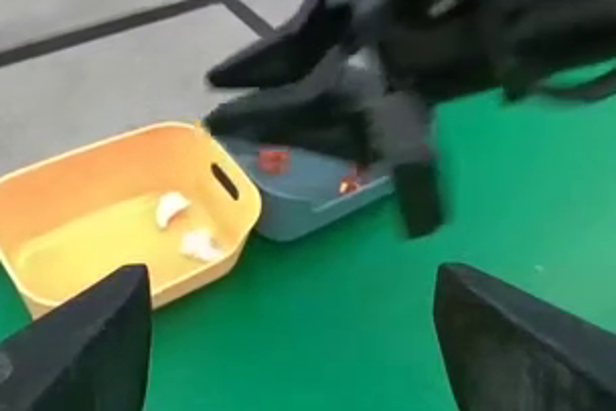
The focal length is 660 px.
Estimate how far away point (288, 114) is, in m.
0.306
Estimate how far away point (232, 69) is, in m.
0.341
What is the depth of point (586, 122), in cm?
60.5
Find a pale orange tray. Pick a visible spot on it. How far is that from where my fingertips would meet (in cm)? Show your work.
Where the fingertips would meet: at (294, 296), depth ≈ 11.0 cm
Pale orange tray: at (67, 207), depth ≈ 43.3 cm
Ahead = object depth − fingertip depth = 43.3 − 11.0 = 32.3 cm
Right of the fingertips ≈ -11.9 cm
Down from the fingertips ≈ -0.2 cm
Distance = √(ahead² + right² + down²) = √(32.3² + (-11.9)² + (-0.2)²) = 34.4 cm
